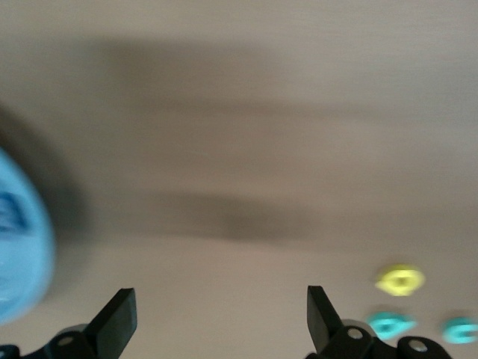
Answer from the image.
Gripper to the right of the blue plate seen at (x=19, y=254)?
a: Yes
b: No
a

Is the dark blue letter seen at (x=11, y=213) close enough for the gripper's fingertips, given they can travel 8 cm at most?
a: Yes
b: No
b

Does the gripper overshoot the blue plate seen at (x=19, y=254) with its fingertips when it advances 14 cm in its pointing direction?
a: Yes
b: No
a

